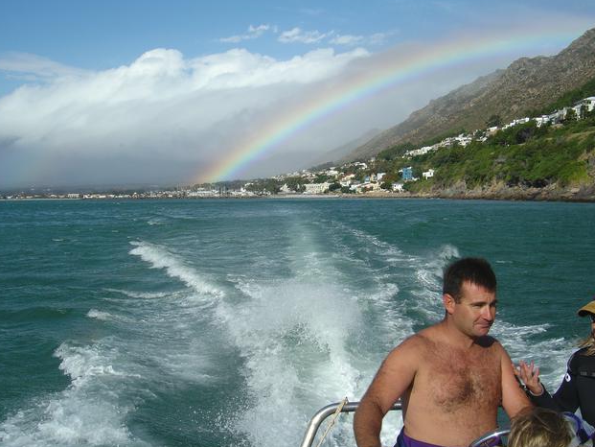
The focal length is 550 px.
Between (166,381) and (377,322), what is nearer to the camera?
(166,381)

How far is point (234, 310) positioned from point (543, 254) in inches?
704

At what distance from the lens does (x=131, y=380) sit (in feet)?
32.5

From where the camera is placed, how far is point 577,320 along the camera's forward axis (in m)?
14.0

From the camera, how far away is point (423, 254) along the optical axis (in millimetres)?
25379

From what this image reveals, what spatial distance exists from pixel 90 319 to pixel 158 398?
252 inches

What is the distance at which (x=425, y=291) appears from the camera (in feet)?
55.3

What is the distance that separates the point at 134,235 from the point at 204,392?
3321cm

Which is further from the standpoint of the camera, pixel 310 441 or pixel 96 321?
pixel 96 321

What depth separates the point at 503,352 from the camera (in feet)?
10.2

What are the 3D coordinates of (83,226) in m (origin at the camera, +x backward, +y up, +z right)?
(-55.26, -0.34, -21.35)

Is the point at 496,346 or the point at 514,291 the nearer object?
the point at 496,346

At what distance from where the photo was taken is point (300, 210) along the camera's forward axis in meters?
76.0

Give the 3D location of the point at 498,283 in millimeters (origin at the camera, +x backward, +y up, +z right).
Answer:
(-18947, -2049, 6878)

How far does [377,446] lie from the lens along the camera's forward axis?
2.61 meters

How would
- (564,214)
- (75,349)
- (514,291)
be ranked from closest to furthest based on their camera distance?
1. (75,349)
2. (514,291)
3. (564,214)

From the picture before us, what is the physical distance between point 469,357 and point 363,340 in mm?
9181

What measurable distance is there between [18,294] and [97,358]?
973 centimetres

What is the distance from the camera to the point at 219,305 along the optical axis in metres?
15.8

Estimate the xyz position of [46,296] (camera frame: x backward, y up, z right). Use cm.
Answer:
(-1827, -242, -829)

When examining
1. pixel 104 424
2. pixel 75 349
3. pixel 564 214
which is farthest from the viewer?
pixel 564 214

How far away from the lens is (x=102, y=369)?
10.5m

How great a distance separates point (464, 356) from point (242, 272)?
720 inches
